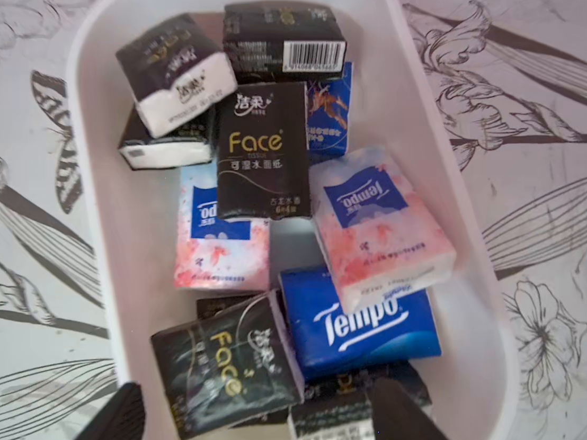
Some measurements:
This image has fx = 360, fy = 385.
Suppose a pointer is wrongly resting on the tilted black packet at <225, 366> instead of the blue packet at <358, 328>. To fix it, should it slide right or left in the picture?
right

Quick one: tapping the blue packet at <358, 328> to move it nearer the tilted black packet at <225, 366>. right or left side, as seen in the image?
right

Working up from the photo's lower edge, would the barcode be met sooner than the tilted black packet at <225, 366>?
no

